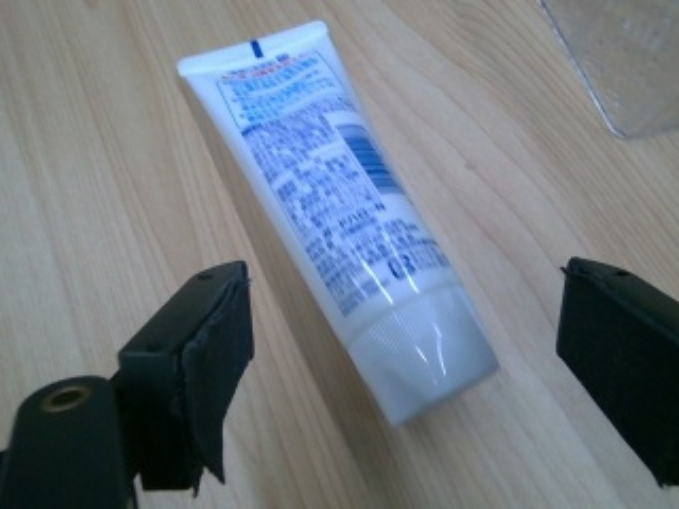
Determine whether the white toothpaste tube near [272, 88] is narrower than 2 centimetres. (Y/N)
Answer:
N
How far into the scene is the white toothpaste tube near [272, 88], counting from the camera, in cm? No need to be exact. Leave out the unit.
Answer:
17
